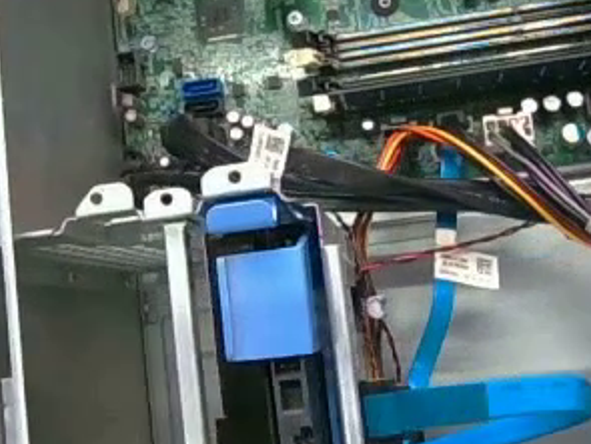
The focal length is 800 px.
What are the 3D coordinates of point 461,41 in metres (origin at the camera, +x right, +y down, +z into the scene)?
(0.069, -0.075, 0.331)

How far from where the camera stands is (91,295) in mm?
299

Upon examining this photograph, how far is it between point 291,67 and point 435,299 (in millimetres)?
125

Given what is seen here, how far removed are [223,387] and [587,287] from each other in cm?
19.8

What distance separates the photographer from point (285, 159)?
269 mm

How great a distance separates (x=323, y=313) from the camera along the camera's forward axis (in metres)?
0.202

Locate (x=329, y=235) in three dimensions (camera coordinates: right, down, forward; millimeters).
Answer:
(9, 4, 219)

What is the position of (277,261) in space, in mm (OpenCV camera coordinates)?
(-4, 10, 195)

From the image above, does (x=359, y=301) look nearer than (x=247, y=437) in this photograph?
No

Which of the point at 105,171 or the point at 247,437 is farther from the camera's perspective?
the point at 105,171

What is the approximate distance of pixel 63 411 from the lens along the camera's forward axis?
255mm

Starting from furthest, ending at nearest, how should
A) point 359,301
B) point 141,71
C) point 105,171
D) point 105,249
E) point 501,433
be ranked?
point 141,71
point 105,171
point 359,301
point 105,249
point 501,433

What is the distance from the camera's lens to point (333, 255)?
20.5cm

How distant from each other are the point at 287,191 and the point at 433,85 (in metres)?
0.078

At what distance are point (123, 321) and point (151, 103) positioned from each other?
0.318 feet

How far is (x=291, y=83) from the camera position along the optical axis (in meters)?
0.344

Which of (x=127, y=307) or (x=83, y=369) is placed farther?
(x=127, y=307)

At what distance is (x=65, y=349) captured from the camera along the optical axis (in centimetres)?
26.6

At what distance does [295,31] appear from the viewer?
0.346 metres

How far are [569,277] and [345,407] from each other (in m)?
0.174

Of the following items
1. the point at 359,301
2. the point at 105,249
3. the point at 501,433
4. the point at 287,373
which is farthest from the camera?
the point at 359,301

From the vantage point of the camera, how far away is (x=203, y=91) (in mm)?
343

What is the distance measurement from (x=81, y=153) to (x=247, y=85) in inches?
3.40
